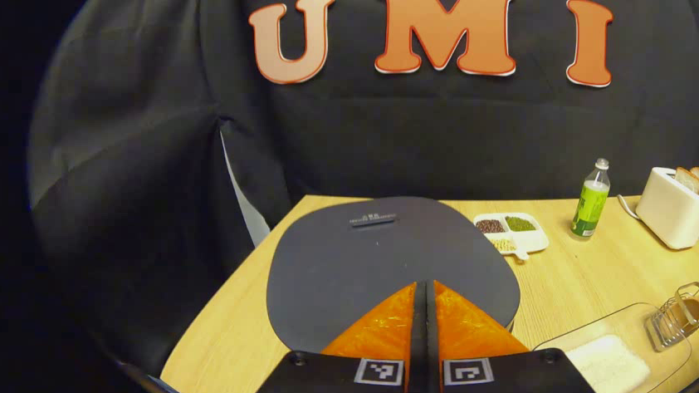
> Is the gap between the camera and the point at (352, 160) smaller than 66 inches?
yes
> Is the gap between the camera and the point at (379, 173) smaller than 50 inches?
yes
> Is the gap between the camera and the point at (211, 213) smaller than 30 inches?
no
